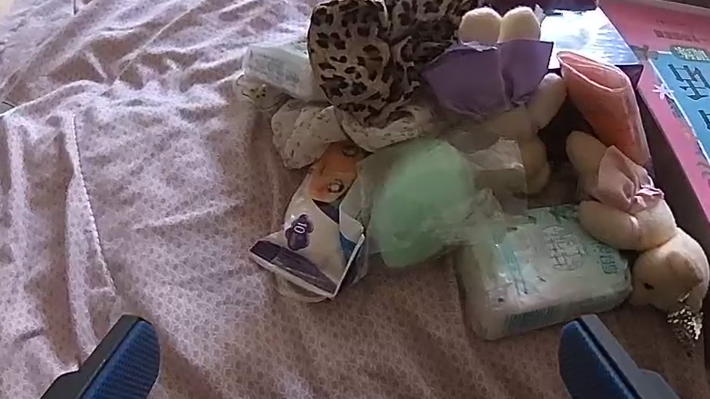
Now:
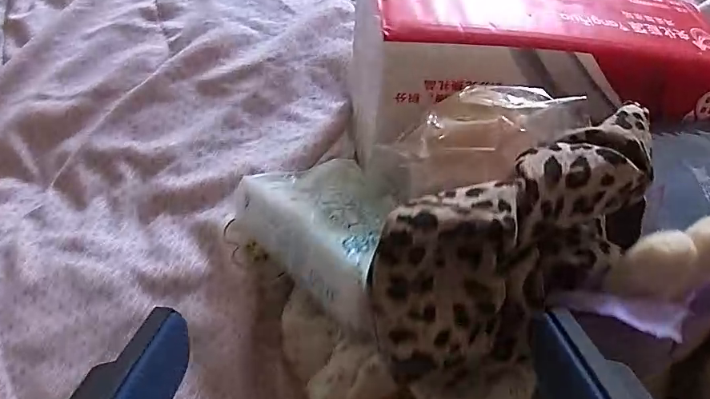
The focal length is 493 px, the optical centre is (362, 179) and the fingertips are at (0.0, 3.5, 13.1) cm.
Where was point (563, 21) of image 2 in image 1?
out of view
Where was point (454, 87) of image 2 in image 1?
out of view
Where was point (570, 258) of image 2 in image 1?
[434, 44]
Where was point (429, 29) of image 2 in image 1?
out of view
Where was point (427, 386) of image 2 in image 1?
[352, 122]
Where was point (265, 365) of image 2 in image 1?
[260, 153]
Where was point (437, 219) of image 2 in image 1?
[338, 1]
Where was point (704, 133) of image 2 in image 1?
[574, 10]
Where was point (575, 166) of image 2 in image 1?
out of view
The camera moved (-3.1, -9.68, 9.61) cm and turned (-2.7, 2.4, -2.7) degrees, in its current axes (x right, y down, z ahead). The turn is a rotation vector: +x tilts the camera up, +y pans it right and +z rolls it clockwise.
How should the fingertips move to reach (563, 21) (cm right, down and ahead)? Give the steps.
In image 1: out of view, so can't triangulate
Depth by eye ≈ 17.2 cm
Right of the camera ≈ 7.8 cm
Down from the camera ≈ -6.1 cm
From the fingertips = (right, down, depth) - fingertips = (7.8, -6.1, 17.2) - (0.0, 3.5, 13.1) = (7.8, -9.6, 4.1) cm
Is that point where the fingertips would close? no
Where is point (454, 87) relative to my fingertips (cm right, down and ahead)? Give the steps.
In image 1: out of view, so can't triangulate
Depth by eye ≈ 16.7 cm
Right of the camera = (x - centre x) · depth / focal length = (454 - 362) · 16.7 / 493 = 3.1 cm
Down from the camera = (y - centre y) · depth / focal length = (87 - 179) · 16.7 / 493 = -3.1 cm
From the fingertips = (right, down, depth) - fingertips = (3.1, -3.1, 16.7) - (0.0, 3.5, 13.1) = (3.1, -6.6, 3.6) cm
Is that point where the fingertips would close? no
